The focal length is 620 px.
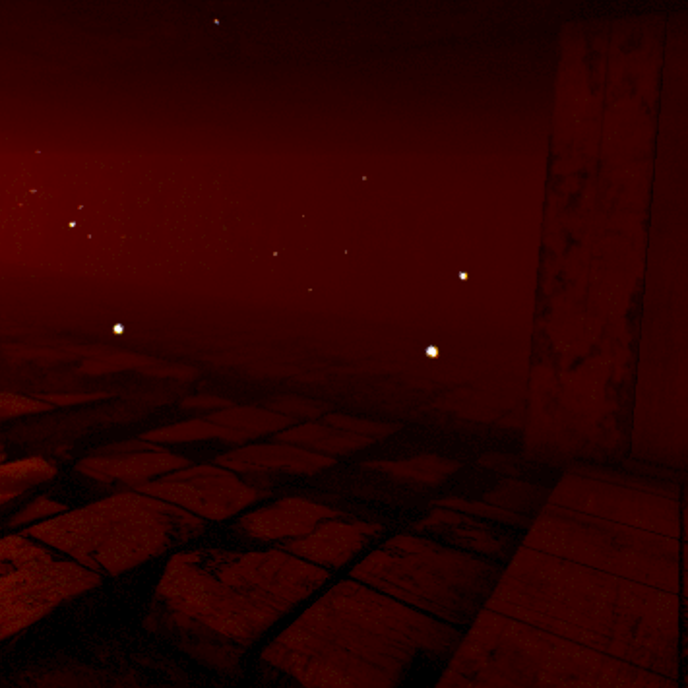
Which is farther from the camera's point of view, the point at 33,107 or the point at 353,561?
the point at 33,107

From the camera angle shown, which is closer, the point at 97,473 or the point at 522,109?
the point at 97,473

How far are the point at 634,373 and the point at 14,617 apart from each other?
332cm

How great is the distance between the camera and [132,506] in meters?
2.75

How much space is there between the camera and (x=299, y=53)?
468cm

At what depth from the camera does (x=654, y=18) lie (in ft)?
11.5

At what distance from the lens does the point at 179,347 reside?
236 inches

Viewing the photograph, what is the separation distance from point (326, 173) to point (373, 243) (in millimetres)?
1478

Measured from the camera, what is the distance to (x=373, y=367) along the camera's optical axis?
20.0 feet

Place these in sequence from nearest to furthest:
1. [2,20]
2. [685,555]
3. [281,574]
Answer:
[281,574] → [685,555] → [2,20]

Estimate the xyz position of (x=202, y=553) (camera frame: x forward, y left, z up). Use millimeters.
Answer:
(2468, 543, -758)

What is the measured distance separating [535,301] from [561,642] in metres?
2.31

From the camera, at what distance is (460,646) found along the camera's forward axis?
6.57ft

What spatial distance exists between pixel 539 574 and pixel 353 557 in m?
0.68

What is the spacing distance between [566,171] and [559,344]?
107cm

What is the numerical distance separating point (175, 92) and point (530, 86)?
3690mm

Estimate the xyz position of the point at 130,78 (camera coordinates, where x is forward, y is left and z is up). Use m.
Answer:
(5.87, 2.20, 2.73)

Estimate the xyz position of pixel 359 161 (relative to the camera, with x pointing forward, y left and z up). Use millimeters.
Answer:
(9850, -236, 3024)

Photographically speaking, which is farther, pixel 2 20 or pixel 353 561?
pixel 2 20

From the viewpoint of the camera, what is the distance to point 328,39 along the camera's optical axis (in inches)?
170

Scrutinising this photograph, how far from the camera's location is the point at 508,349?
8282 millimetres

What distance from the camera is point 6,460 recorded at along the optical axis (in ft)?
10.00

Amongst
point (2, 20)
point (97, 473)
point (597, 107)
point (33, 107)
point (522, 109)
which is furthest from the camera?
point (33, 107)
